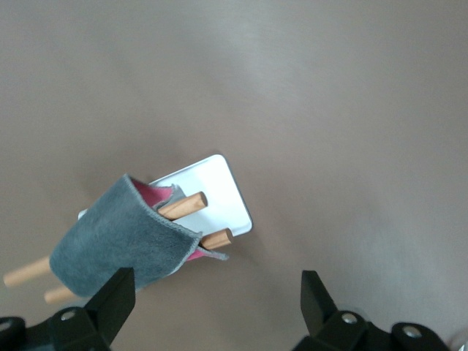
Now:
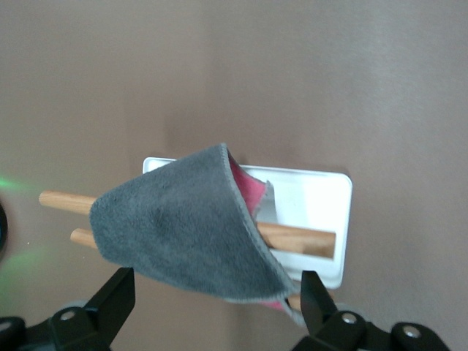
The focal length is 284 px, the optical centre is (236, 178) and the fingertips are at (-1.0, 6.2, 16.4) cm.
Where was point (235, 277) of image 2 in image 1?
[162, 249]
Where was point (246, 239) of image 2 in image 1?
[153, 222]
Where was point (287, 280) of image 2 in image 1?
[189, 232]
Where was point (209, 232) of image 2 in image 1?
[131, 230]
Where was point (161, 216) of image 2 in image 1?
[99, 238]
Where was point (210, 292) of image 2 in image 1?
[160, 271]
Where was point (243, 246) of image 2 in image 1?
[154, 227]
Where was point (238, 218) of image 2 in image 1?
[143, 212]
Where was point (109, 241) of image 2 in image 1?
[74, 278]
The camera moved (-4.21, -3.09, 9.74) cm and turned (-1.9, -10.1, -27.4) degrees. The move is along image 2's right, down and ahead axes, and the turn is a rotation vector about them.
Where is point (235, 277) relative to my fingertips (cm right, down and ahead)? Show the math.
Match in image 1: (162, 249)
Lens distortion: small
Without the rotation = (162, 249) rotated by (1.9, 10.1, 27.4) degrees = (191, 208)
Shift in y = 208 − 277 = -69 px
Pixels from centre = 208 − 178 = 30 px
Depth = (focal length × move down − pixels from centre × move ahead) / shift = (284 × (-3.09) − 30 × 9.74) / (-69) = (-877.56 − 292.2) / (-69) = -1169.76 / (-69) = 17.0 cm
Right of the camera = (x − centre x) × depth / focal length = (235 − 236) × 17.0 / 284 = -0.1 cm
Down from the camera = (y − centre y) × depth / focal length = (277 − 178) × 17.0 / 284 = 5.9 cm
From the fingertips = (right, down, depth) − fingertips = (-0.1, 5.9, 17.0) − (-1.0, 6.2, 16.4) = (0.9, -0.3, 0.6) cm
Between the fingers? maybe
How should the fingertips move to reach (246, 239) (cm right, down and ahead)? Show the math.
Match in image 1: (153, 222)
Lens distortion: small
Without the rotation = (153, 222) rotated by (1.9, 10.1, 27.4) degrees = (195, 181)
Shift in y = 181 − 239 = -58 px
Pixels from centre = 181 − 178 = 3 px
Depth = (focal length × move down − pixels from centre × move ahead) / shift = (284 × (-3.09) − 3 × 9.74) / (-58) = (-877.56 − 29.22) / (-58) = -906.78 / (-58) = 15.6 cm
Right of the camera = (x − centre x) × depth / focal length = (246 − 236) × 15.6 / 284 = 0.5 cm
Down from the camera = (y − centre y) × depth / focal length = (239 − 178) × 15.6 / 284 = 3.4 cm
From the fingertips = (right, down, depth) − fingertips = (0.5, 3.4, 15.6) − (-1.0, 6.2, 16.4) = (1.5, -2.8, -0.8) cm
Between the fingers? no
